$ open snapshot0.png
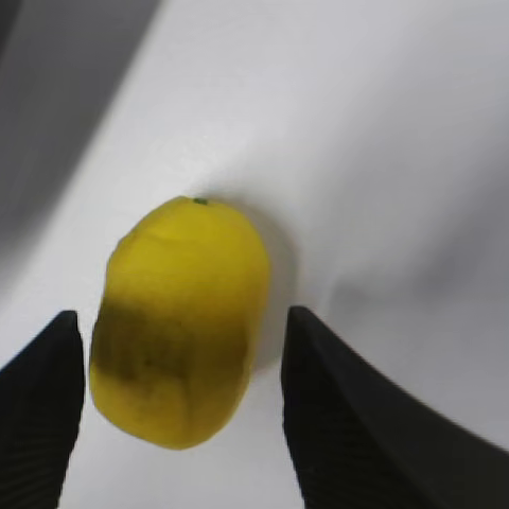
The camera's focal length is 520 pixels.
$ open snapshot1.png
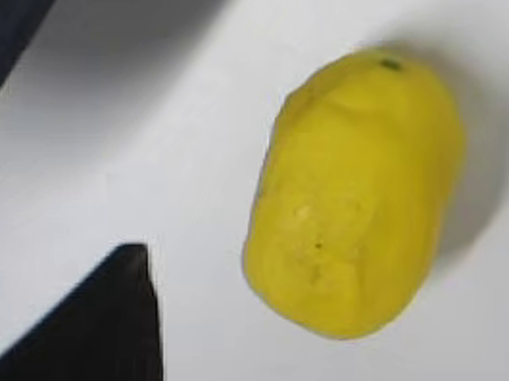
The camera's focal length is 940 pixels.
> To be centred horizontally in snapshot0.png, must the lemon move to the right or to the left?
Right
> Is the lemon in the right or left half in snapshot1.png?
Right
